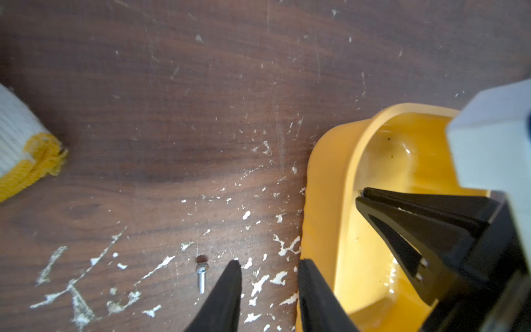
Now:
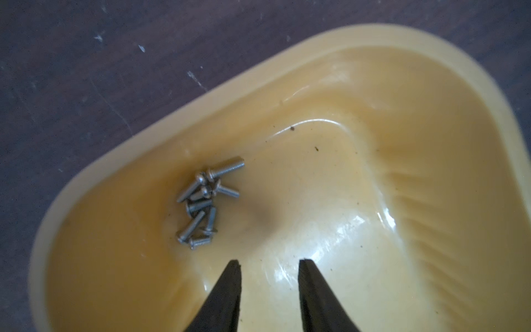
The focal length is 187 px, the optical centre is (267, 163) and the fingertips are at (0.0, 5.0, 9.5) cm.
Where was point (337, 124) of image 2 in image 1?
[403, 150]
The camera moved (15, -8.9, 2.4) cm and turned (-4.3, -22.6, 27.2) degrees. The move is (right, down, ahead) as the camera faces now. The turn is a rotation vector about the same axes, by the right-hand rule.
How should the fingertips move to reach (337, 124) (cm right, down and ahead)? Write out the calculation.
In image 1: (403, 150)
Lens distortion: small
With the camera's turn undone = (403, 150) rotated by (4.3, 22.6, -27.2) degrees = (533, 7)
Parallax in x = 533 - 337 = 196 px
Pixels from centre = 533 - 267 = 266 px
Depth = (focal length × move right - pixels from centre × move ahead) / parallax = (187 × 15 - 266 × 2.4) / 196 = (2805 - 638.4) / 196 = 2166.6 / 196 = 11.1 cm
Right of the camera = (x - centre x) × depth / focal length = (337 - 267) × 11.1 / 187 = 4.2 cm
Down from the camera = (y - centre y) × depth / focal length = (124 - 163) × 11.1 / 187 = -2.3 cm
From the fingertips = (right, down, depth) - fingertips = (4.2, -2.3, 11.1) - (0.0, 5.0, 9.5) = (4.2, -7.3, 1.6) cm
Between the fingers? no
